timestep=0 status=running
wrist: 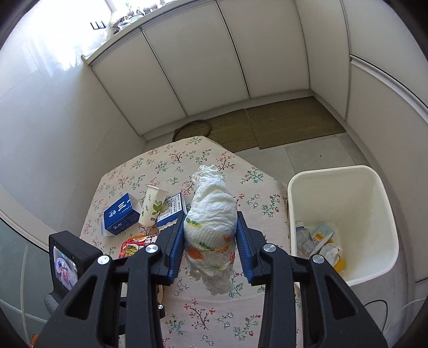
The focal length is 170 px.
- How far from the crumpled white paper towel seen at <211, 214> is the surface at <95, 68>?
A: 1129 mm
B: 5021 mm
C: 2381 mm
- A
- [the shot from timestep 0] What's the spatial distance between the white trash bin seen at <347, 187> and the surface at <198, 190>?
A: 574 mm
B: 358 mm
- B
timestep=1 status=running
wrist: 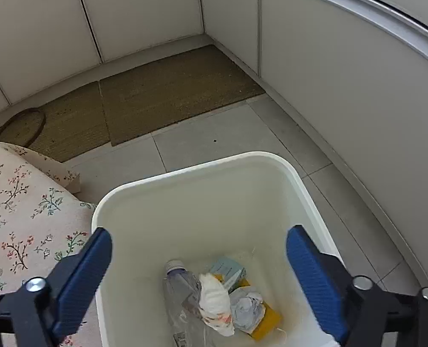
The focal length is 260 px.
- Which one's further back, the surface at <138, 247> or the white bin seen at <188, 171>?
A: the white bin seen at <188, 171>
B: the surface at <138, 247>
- B
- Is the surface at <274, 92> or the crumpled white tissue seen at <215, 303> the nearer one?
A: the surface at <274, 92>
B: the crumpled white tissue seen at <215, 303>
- B
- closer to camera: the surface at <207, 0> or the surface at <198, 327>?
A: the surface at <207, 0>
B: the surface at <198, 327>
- B
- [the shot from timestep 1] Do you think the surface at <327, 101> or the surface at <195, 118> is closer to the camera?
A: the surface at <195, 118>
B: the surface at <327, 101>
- B
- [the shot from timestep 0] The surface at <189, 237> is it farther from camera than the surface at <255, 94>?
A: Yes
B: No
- B
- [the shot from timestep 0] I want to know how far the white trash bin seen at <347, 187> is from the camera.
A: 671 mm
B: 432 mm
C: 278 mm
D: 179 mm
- C
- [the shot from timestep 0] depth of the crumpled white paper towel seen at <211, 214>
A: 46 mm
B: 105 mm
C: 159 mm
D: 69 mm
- B
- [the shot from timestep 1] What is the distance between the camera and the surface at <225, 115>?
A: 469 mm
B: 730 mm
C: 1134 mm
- B
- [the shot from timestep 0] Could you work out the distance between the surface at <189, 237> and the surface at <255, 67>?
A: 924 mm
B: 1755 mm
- A
